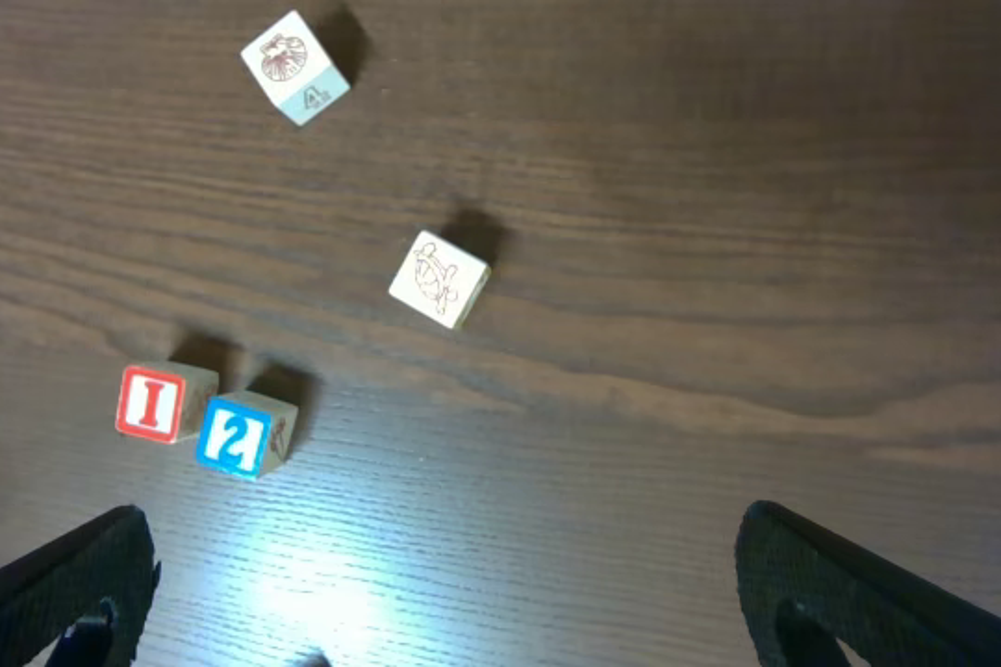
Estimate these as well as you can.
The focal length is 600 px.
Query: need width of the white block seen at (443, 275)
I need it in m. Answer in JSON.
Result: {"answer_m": 0.03}
